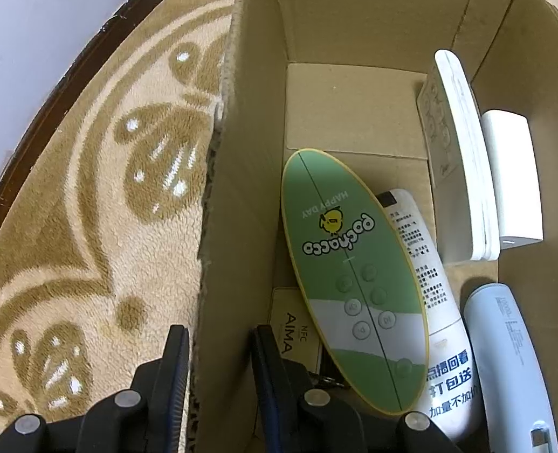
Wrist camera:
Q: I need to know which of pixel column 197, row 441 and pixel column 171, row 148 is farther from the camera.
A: pixel column 171, row 148
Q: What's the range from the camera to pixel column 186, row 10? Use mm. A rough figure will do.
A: 274 millimeters
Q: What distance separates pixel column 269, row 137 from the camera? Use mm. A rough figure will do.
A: 141 millimeters
